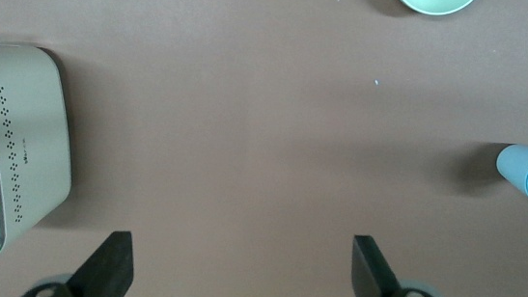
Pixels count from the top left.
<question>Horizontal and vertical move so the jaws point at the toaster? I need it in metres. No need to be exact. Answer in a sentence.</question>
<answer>Move 0.29 meters to the left and 0.02 meters up to align with the toaster.</answer>
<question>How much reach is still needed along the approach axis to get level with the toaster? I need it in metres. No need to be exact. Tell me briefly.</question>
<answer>0.27 meters ahead.</answer>
